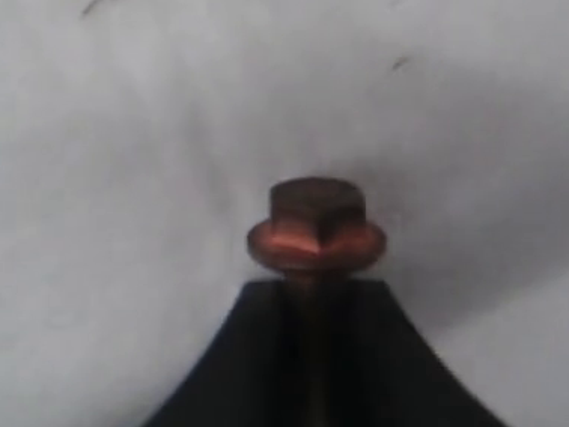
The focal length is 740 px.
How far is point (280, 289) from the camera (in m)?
0.111
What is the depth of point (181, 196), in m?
0.122
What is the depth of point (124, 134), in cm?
11.9
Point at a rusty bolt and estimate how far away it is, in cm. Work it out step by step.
Position in the image: (316, 232)
Edge pixels: (256, 226), (377, 226)
Span in the image = 377 - 256 = 121 px
Actual span ≈ 1.8 cm
Distance from the camera = focal length × actual span / span in the image = 740 × 1.8 / 121 = 11.0 cm
